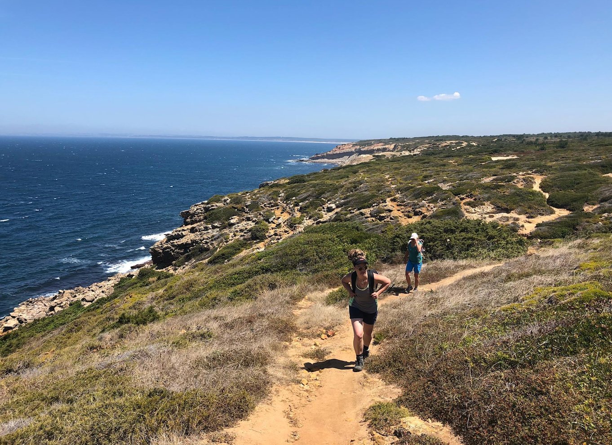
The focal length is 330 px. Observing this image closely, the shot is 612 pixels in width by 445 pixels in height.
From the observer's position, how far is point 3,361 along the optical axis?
1186 cm

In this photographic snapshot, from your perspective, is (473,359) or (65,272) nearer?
(473,359)

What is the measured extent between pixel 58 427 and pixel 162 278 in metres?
21.3

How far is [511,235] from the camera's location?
15.3 meters

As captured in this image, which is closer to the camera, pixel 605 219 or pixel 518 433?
pixel 518 433

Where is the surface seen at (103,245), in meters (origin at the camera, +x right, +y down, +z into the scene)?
(-24.17, 2.70, 39.47)

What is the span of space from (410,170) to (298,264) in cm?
3144

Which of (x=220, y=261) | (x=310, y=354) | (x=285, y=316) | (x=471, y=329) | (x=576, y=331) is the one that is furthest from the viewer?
(x=220, y=261)

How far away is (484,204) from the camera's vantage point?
22.0 meters

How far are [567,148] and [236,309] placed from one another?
54.8 m

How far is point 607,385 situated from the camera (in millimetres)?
3770

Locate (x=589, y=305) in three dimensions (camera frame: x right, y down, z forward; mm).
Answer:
(4563, 1343, 5336)

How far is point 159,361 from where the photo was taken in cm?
654

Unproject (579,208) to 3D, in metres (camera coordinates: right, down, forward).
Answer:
(15.50, -0.78, 18.75)

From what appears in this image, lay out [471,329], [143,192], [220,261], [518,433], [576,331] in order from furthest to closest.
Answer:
[143,192] > [220,261] > [471,329] > [576,331] > [518,433]

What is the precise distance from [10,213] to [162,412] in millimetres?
61258

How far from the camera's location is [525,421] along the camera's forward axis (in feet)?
12.4

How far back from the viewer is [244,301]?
11.5 meters

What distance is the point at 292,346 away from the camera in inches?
307

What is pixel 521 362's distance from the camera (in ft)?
15.4

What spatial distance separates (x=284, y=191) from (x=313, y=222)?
15477 mm

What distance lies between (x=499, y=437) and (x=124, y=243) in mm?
44273

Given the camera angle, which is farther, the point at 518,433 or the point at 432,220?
the point at 432,220
